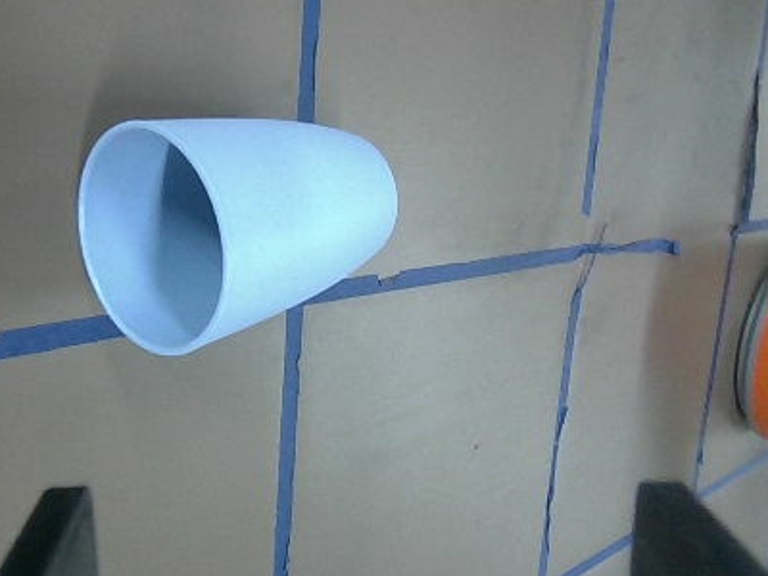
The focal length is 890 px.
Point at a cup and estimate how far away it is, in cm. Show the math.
Location: (164, 214)
Edges: (79, 237), (388, 237)
Size in the image = 388 - 79 = 309 px
Real size ≈ 12.5 cm
Distance = focal length · real size / size in the image = 890 · 12.5 / 309 = 36.0 cm
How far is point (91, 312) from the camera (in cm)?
33.4
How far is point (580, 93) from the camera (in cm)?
53.8
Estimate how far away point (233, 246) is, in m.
0.278
